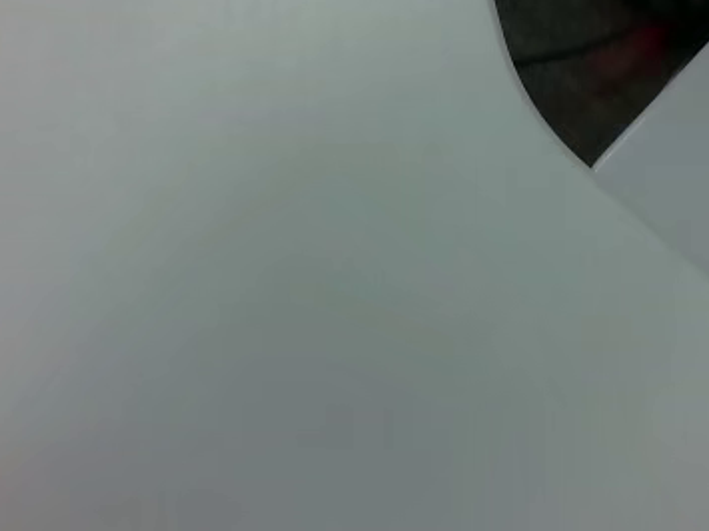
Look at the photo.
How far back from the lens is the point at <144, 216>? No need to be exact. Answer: 21 cm
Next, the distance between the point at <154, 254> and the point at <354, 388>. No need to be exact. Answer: 4 cm
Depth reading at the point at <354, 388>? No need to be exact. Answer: 20 cm
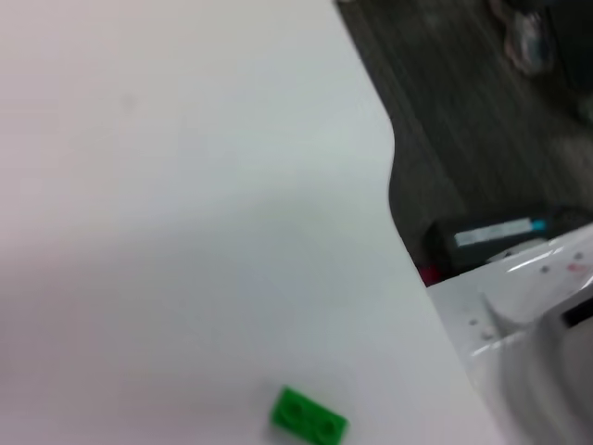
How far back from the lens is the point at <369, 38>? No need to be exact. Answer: 138 cm
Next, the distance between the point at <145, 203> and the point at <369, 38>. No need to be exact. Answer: 122 cm
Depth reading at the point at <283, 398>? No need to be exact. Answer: 24 cm
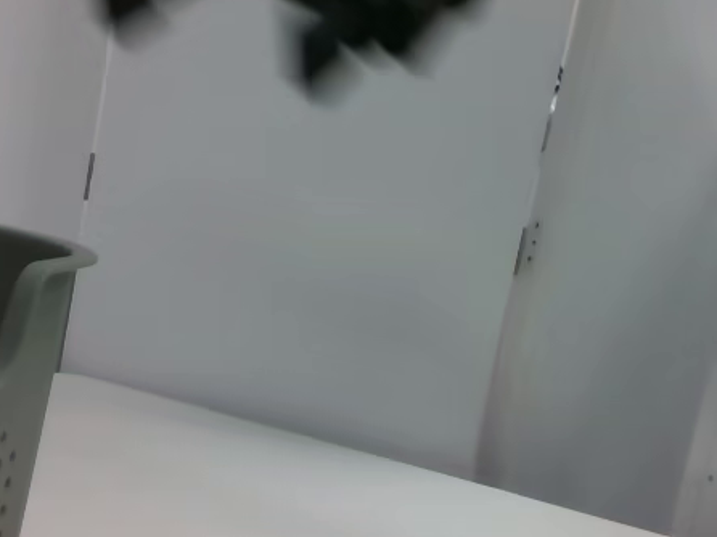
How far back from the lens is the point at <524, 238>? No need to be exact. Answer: 84 cm
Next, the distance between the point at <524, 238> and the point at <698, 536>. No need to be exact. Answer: 105 cm
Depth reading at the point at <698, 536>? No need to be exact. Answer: 169 cm
